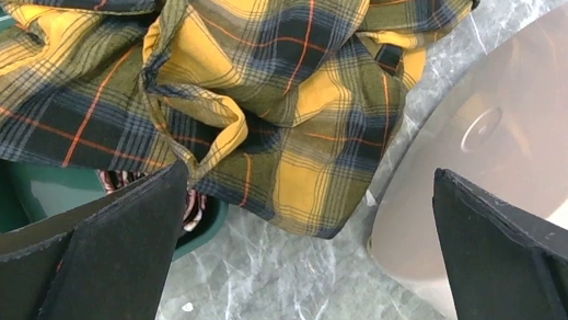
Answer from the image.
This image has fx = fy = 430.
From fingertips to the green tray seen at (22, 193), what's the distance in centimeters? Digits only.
27

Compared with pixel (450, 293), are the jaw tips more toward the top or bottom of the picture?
Top.

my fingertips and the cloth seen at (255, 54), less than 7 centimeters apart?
No.

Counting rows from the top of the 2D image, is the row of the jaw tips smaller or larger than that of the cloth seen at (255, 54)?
Larger.

